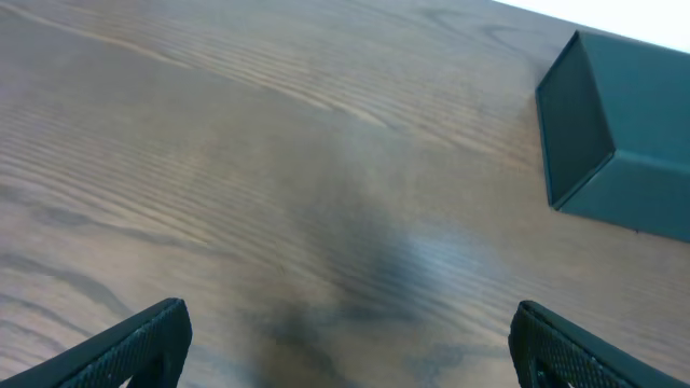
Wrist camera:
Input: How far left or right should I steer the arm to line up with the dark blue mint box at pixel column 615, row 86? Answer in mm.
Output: 237 to the right
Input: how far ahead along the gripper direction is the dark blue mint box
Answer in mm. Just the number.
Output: 247
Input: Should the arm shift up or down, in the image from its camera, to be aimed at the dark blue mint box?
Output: up
